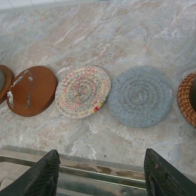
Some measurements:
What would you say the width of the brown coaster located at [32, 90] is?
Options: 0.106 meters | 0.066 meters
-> 0.106 meters
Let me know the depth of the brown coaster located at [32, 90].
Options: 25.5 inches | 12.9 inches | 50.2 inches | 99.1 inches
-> 12.9 inches
